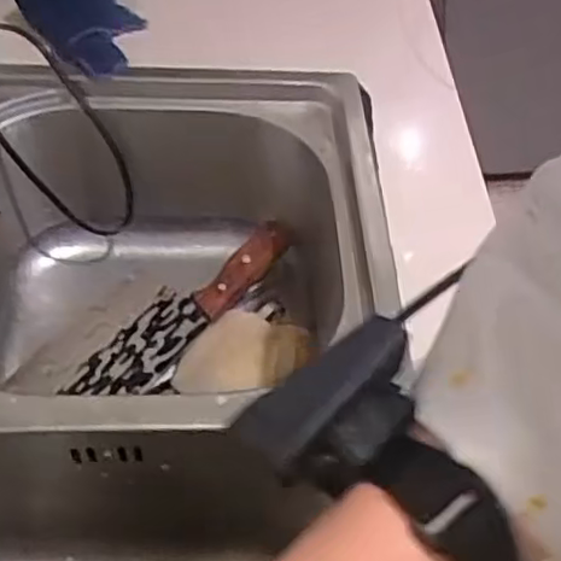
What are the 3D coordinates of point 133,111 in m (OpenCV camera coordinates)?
(-0.123, -0.138, 0.658)

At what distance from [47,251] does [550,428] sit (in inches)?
22.48

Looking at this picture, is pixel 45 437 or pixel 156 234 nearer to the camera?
pixel 45 437

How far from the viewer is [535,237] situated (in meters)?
0.29

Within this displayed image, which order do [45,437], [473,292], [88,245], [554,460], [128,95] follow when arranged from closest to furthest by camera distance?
[554,460] < [473,292] < [45,437] < [128,95] < [88,245]

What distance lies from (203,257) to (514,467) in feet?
1.75

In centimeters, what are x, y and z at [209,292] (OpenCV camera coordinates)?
(-6.2, 1.2, 66.8)

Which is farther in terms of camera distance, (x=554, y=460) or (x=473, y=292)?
(x=473, y=292)

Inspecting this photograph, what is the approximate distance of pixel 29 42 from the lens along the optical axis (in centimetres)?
63.7

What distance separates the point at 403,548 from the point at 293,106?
1.598 ft

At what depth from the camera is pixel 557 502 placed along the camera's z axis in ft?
0.76

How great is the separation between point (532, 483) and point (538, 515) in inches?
0.40

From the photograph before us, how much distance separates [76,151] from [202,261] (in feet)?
0.50

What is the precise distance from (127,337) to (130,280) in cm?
6.4

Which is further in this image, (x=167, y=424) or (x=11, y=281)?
(x=11, y=281)

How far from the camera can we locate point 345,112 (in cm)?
65.3

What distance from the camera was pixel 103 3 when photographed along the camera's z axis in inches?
28.09

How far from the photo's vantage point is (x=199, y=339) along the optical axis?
649mm

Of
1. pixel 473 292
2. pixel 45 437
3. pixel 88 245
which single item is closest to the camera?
pixel 473 292

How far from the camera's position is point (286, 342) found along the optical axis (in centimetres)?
65.9

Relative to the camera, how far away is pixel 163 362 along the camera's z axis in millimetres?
635

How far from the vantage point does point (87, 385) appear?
0.62 metres

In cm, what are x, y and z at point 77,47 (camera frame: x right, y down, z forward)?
(-16.9, -19.1, 66.7)
